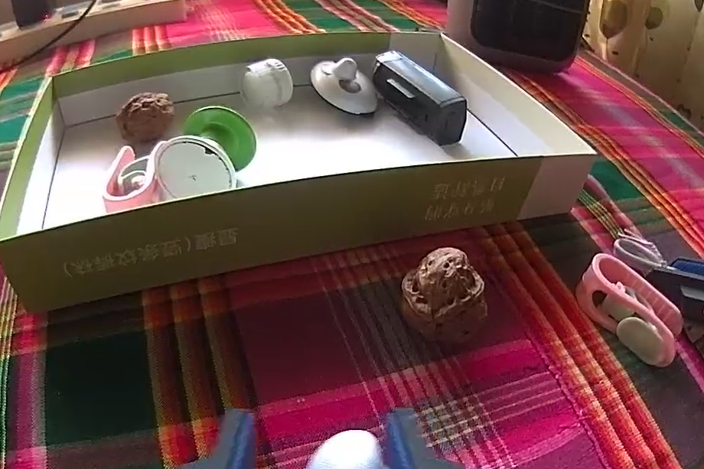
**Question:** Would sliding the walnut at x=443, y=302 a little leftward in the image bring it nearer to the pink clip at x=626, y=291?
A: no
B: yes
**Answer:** A

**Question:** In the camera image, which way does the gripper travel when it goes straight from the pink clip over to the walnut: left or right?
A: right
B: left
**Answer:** B

